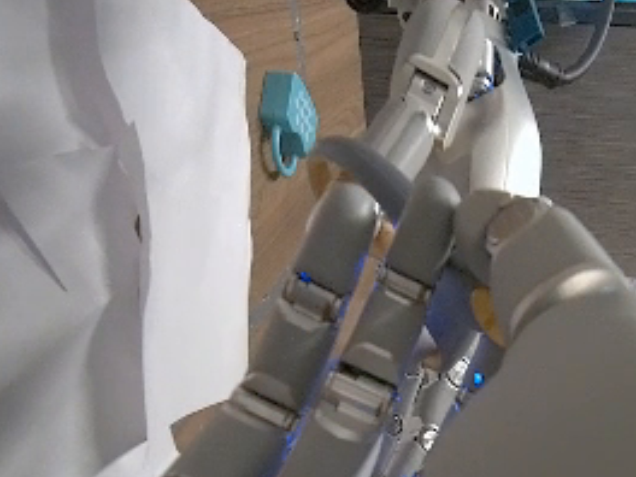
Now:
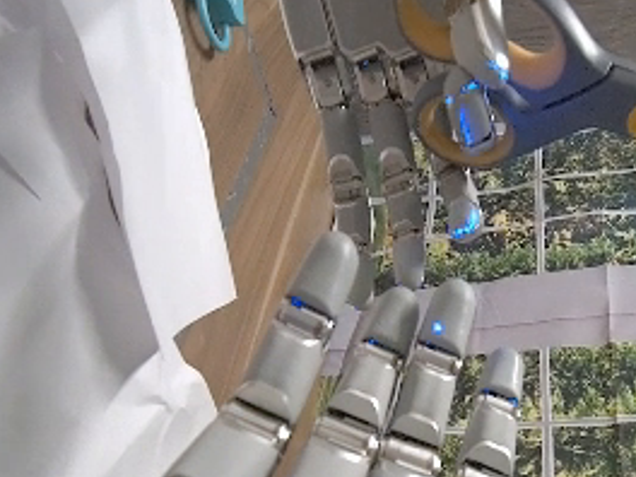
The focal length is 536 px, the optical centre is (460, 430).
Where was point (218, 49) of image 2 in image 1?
[282, 173]
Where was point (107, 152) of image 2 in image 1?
[145, 252]
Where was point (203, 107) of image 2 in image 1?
[257, 218]
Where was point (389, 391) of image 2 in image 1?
moved
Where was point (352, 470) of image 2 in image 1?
moved
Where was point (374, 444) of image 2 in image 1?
moved
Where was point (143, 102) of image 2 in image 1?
[197, 212]
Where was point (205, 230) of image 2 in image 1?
[231, 327]
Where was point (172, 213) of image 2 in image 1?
[200, 309]
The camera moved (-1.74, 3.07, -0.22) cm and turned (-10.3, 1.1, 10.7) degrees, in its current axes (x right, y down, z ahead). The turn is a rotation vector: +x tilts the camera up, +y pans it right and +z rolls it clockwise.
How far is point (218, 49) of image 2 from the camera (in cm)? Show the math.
Same point in image 1: (282, 173)
Lens distortion: small, but non-square pixels can throw off triangulation
Estimated depth ≈ 49.7 cm
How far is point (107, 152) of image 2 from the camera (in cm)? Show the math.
Same point in image 1: (145, 252)
Lens distortion: small, but non-square pixels can throw off triangulation
Estimated depth ≈ 31.8 cm
